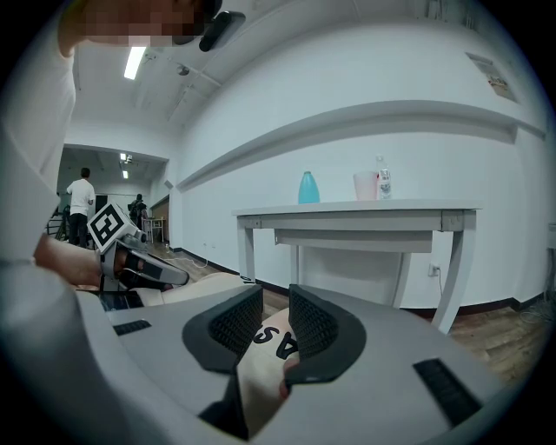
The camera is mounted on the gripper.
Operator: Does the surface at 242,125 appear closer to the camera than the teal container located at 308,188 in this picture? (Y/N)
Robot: N.
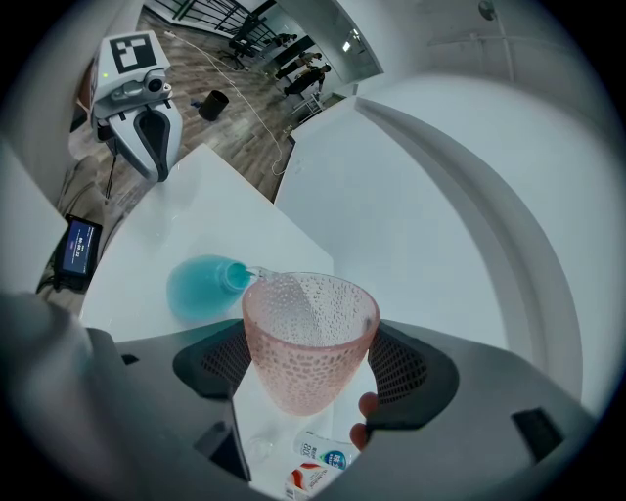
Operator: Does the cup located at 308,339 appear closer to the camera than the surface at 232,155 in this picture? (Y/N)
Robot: Y.
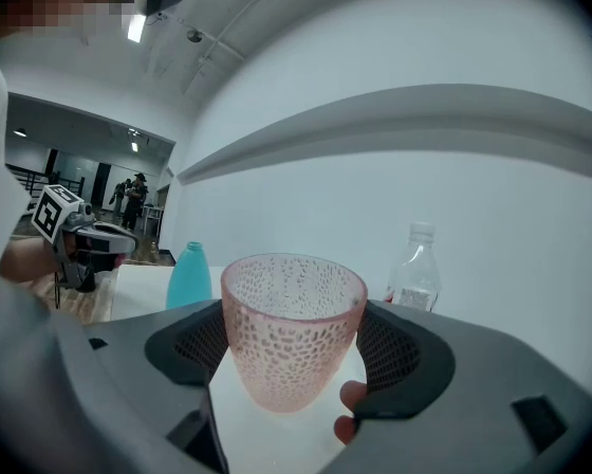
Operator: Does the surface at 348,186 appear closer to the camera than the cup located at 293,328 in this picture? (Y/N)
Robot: N.
